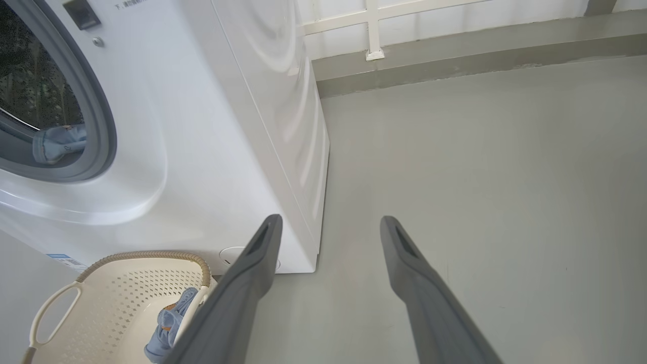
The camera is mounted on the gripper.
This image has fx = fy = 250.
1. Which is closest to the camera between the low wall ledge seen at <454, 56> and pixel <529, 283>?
Pixel <529, 283> sits closer.
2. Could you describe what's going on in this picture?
A white front-loading machine stands on a smooth grey floor, with something blue visible at its round door. A cream basket holding a blue item sits in front of it, and two grey gripper fingers reach in from the bottom. Behind, a pale railing runs along a low grey ledge.
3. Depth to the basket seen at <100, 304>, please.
The camera is 442 mm from the basket seen at <100, 304>.
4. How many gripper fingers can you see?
There are two gripper fingers.
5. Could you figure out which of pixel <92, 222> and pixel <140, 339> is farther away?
pixel <140, 339>
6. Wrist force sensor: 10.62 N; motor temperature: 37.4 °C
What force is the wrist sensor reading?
10.62 N
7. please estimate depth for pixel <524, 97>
Around 715 mm.
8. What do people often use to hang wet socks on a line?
Clothes pegs
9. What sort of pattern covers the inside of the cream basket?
It is covered with rows of small holes.
